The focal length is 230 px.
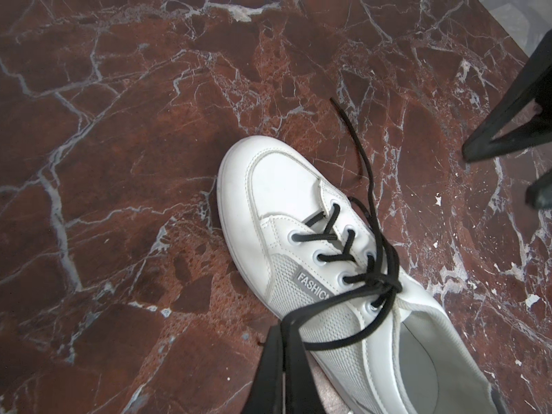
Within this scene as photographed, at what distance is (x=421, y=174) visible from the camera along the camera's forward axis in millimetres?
264

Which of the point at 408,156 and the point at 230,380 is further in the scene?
the point at 408,156

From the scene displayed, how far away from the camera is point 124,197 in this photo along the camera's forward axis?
0.178 metres

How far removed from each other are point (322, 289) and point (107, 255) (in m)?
0.148

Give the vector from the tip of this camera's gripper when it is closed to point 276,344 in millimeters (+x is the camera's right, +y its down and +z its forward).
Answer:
(-3, -6, -13)

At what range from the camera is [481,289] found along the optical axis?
0.810ft

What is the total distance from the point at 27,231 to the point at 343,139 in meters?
0.263

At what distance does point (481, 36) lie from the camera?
0.382 meters

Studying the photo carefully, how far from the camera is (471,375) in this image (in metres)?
0.138

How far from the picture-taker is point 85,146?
18.0cm

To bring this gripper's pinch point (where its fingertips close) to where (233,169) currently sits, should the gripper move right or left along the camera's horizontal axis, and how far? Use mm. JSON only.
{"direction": "left", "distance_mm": 32}

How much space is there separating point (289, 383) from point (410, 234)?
0.733 ft

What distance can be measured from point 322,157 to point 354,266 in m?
0.121

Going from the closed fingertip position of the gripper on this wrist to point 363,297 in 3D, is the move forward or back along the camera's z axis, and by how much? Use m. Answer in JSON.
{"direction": "forward", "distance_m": 0.037}

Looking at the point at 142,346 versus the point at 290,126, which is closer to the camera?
the point at 142,346

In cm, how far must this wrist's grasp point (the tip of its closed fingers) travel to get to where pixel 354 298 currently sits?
5.7

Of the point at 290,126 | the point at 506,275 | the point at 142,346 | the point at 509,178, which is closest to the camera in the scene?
the point at 142,346

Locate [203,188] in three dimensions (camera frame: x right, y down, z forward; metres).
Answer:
(-0.059, -0.015, 0.195)

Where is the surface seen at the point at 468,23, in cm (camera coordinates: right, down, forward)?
(32.8, -29.2, 38.0)

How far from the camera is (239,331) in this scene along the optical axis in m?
0.176

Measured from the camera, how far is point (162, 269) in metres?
0.173

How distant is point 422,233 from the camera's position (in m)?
0.244

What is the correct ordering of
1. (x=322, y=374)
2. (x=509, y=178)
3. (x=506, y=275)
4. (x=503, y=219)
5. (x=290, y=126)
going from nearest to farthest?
1. (x=322, y=374)
2. (x=290, y=126)
3. (x=506, y=275)
4. (x=503, y=219)
5. (x=509, y=178)

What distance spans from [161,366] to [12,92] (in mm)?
212

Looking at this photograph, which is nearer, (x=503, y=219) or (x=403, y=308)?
(x=403, y=308)

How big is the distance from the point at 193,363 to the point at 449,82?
1.434 feet

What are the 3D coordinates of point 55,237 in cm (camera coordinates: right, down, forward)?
(-14.7, 1.9, 16.1)
